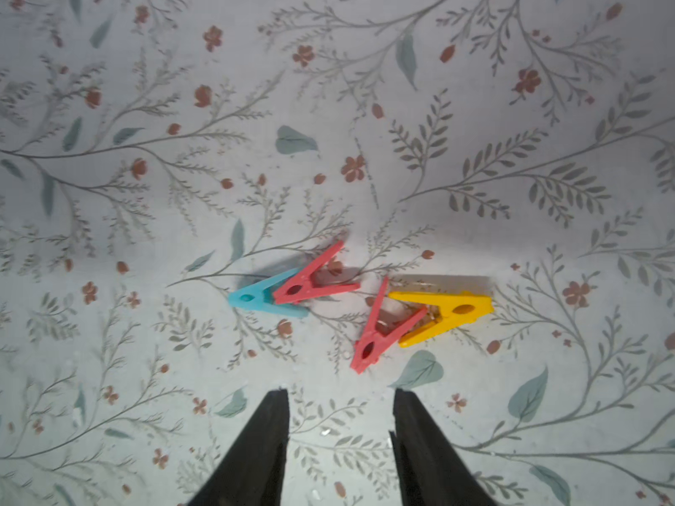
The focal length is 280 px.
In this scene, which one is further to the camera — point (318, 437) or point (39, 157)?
point (39, 157)

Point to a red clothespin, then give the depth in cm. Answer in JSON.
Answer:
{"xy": [314, 281], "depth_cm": 18.5}

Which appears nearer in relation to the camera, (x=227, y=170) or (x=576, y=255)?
(x=576, y=255)

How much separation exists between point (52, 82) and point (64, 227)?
0.12m

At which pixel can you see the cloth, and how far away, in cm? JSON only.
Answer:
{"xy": [113, 131], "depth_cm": 23.0}

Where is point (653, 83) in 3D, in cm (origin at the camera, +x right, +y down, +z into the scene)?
(16.5, -8.3, 14.5)

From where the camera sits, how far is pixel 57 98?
0.24 metres

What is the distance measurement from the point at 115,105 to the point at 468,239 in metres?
0.29

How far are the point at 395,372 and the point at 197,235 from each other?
0.545 ft

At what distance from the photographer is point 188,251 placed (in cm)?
21.3

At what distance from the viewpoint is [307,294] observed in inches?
7.03

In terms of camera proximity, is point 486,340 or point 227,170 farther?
point 227,170

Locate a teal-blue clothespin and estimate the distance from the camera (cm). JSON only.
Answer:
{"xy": [260, 300], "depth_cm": 18.7}

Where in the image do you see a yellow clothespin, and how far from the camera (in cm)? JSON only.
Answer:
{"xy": [451, 313], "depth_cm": 15.9}

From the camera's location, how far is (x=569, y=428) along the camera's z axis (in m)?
0.16

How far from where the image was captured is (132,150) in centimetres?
22.6

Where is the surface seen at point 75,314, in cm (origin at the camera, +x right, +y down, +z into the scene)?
(-22.0, 4.8, 24.0)

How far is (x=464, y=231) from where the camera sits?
168mm

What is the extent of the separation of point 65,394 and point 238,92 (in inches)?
10.83

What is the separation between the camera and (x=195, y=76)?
0.693 ft

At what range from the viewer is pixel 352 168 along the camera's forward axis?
184 mm
